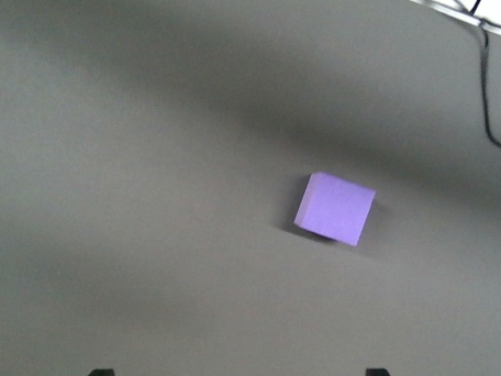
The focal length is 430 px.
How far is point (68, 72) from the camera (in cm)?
47.2
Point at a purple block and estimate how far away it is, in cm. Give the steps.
Position in the image: (336, 205)
Edge pixels: (324, 236), (344, 181)
Span in the image = √((344 − 324)² + (236 − 181)²) = 59 px
Actual span ≈ 6.0 cm
Distance from the camera = focal length × actual span ÷ span in the image = 430 × 6.0 ÷ 59 = 43.7 cm
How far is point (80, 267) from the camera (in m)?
0.49
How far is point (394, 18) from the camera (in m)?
0.48
